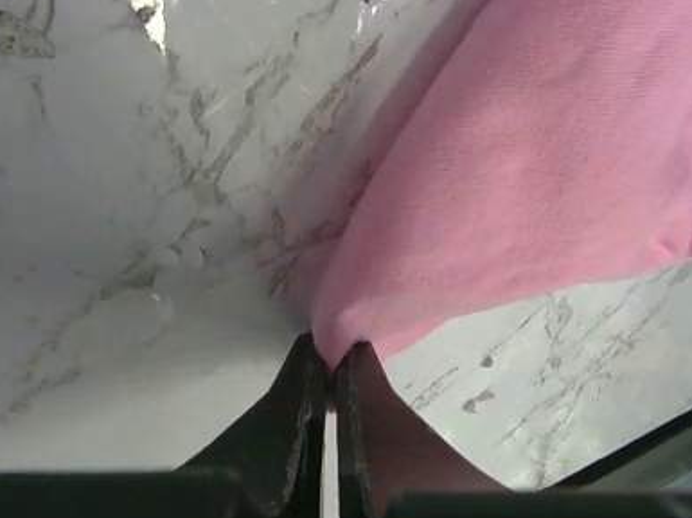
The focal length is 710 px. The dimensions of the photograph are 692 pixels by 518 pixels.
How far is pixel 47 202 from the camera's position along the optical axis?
0.322 feet

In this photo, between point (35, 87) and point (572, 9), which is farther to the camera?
point (572, 9)

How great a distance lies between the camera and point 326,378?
121 millimetres

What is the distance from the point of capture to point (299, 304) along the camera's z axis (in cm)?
14.6

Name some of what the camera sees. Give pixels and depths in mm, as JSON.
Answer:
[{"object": "pink t-shirt", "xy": [617, 96], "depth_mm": 122}]

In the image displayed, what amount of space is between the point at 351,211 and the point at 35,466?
79 mm

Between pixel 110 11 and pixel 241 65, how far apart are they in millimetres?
21

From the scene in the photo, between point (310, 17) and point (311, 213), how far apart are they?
0.039 metres

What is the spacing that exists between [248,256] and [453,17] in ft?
0.178

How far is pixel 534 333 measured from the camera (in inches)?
8.74

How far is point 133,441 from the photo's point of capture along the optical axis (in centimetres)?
14.8

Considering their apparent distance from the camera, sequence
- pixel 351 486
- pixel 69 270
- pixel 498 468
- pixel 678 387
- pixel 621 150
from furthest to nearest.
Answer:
pixel 678 387, pixel 498 468, pixel 621 150, pixel 69 270, pixel 351 486

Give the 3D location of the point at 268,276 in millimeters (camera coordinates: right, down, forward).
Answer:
(-15, 3, 135)

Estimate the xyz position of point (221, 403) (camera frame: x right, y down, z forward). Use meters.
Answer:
(-0.028, 0.032, 0.156)

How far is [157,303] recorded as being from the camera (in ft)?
0.405

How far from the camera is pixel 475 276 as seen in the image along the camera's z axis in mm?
136

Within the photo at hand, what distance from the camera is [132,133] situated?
0.098m

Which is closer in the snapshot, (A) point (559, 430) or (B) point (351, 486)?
(B) point (351, 486)
